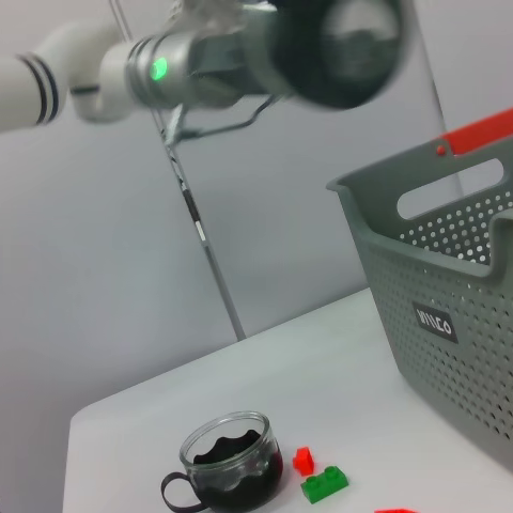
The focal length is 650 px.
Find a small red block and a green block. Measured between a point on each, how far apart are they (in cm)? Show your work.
Small red block: at (302, 462), depth ≈ 51.6 cm
Green block: at (322, 485), depth ≈ 48.1 cm
Difference in the image plane ≈ 1.2 cm
Depth difference = 51.6 − 48.1 = 3.5 cm
Straight-line distance = √(difference in the image plane² + depth difference²) = √(1.2² + 3.5²) = 3.7 cm
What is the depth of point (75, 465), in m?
0.69
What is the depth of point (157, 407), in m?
0.75
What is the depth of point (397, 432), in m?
0.53
